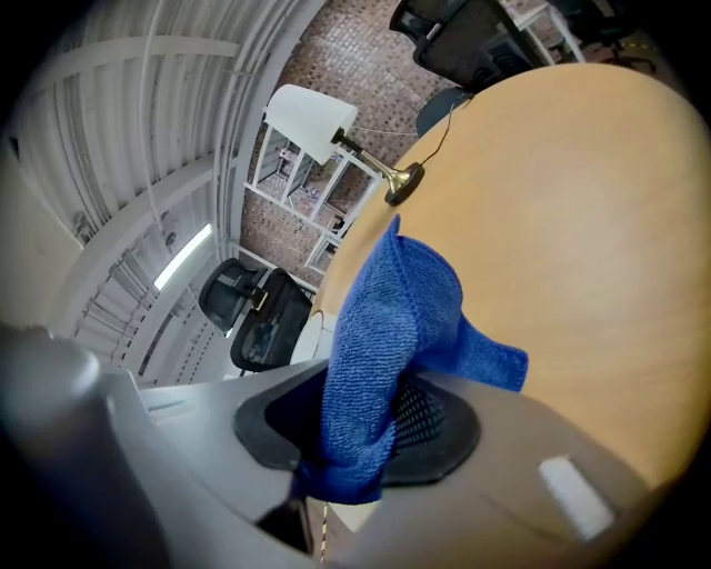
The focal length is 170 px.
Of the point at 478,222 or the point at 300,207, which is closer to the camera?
the point at 478,222

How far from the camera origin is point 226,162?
171.0cm

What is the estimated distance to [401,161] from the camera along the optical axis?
23.94 inches

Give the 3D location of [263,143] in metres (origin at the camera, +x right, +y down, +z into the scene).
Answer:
(-0.967, -1.407, 1.316)

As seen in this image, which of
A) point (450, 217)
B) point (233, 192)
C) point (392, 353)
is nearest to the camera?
point (392, 353)

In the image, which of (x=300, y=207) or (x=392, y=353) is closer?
(x=392, y=353)

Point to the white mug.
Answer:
[314,340]

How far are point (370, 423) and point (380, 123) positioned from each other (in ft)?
7.748

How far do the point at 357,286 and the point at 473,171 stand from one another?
25.6cm

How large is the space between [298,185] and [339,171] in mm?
863

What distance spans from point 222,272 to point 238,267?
0.090 metres

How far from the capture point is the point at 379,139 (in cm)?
164.2

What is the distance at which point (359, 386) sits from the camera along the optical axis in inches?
2.68

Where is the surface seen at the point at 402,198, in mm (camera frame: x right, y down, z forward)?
(106, -192, 365)

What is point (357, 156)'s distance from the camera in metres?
1.771

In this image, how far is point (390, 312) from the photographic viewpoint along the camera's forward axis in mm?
76

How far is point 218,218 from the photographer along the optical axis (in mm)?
2425

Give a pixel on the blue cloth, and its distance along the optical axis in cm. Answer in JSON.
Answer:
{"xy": [383, 335], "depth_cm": 7.3}

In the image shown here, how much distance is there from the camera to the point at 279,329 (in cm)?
72.1
